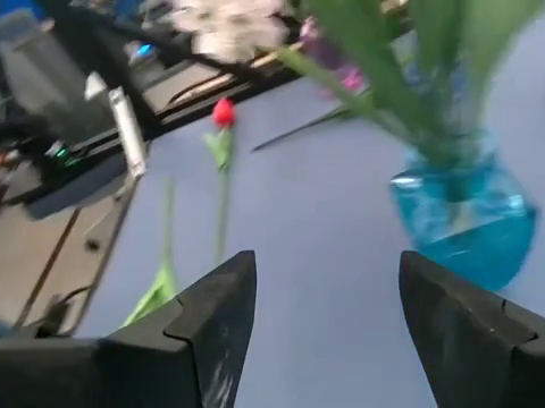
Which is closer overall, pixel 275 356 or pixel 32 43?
pixel 275 356

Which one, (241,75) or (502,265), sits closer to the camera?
(502,265)

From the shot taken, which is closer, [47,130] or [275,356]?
[275,356]

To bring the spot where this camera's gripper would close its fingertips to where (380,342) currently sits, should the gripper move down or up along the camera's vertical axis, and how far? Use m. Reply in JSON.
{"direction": "down", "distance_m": 0.083}

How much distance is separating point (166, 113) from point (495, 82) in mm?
547

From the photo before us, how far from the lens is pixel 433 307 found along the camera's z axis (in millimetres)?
81

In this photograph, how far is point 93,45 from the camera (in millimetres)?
580

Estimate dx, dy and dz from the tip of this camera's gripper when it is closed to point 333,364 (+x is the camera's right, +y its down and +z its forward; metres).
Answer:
(0.028, 0.100, 0.159)

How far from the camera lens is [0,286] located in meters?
2.293

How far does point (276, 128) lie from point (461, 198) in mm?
370

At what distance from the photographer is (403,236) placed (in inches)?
12.53

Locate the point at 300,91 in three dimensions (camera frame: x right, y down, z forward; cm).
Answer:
(4.6, -18.2, 58.7)

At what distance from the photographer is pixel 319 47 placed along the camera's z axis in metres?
0.481

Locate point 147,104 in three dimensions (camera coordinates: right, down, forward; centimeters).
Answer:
(-22.0, -17.5, 65.7)

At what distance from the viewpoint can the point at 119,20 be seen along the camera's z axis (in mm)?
558

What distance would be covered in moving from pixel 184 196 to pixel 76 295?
0.578 feet

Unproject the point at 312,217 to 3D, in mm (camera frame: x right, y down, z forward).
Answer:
(43, 14, 384)

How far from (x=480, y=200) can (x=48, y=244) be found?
270.9 centimetres

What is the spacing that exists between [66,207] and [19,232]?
1365 millimetres

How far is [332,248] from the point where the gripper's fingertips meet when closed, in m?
0.241

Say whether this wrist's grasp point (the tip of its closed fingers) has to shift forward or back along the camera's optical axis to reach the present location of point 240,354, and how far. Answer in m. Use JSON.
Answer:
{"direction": "back", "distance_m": 0.021}

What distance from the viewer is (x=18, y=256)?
2.450 m

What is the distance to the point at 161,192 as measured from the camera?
0.545 meters

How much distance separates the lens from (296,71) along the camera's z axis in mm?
615

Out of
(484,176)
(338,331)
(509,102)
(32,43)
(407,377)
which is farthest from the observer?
(32,43)

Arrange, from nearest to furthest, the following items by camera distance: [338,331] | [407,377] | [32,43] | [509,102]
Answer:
1. [407,377]
2. [338,331]
3. [509,102]
4. [32,43]

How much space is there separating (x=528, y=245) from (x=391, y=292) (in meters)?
0.114
